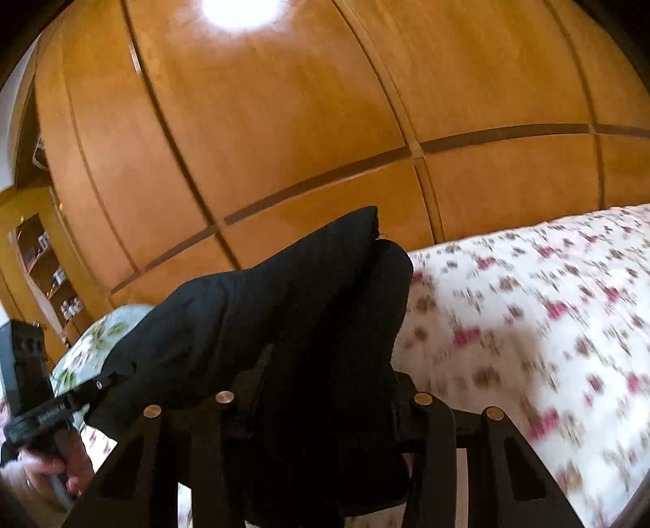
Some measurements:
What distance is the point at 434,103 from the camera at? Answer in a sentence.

Its depth is about 252 millimeters.

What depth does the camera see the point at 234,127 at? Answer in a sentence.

The point at 234,127 sits about 335 millimeters away.

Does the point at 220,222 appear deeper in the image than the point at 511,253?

yes

